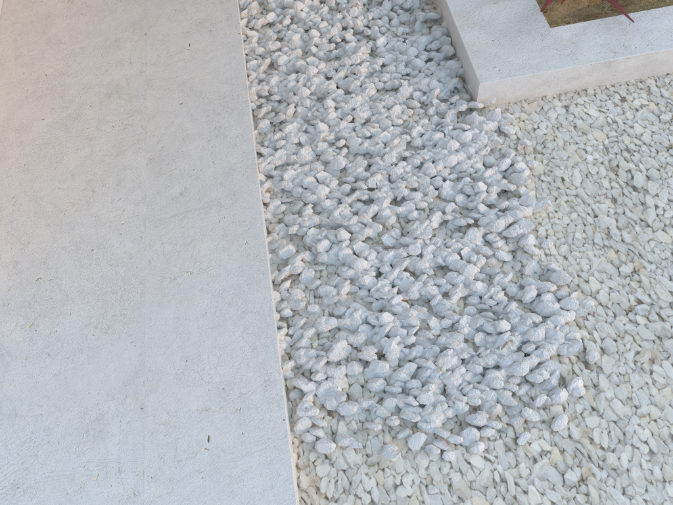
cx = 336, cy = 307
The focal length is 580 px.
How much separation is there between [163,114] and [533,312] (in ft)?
5.06

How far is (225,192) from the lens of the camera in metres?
2.01

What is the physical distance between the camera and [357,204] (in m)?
1.96

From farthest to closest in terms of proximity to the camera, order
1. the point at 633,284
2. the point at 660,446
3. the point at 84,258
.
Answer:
the point at 84,258 → the point at 633,284 → the point at 660,446

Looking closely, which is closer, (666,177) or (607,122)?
(666,177)

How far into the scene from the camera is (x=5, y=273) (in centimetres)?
193

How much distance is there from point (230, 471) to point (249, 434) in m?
0.11

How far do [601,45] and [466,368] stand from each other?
4.40 feet

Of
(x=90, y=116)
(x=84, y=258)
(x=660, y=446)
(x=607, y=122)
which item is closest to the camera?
(x=660, y=446)

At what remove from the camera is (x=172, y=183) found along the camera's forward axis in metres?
2.05

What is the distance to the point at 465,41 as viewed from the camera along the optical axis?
85.7 inches

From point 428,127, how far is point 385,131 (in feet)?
0.52

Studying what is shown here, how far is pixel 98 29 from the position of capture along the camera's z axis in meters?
2.52

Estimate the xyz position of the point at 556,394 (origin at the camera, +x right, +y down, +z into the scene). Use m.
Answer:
(0.60, 0.24, 1.59)

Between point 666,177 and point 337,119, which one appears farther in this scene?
point 337,119

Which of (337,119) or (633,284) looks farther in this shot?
(337,119)

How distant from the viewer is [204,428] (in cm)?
161

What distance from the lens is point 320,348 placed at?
175 centimetres

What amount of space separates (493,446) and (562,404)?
229mm

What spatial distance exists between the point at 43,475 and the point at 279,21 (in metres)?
1.99

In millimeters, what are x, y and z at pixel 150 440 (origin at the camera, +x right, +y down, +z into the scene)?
(-514, 367, 1605)

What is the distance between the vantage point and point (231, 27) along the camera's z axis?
2.44 meters

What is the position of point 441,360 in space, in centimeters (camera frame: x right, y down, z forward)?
(30, 15, 164)
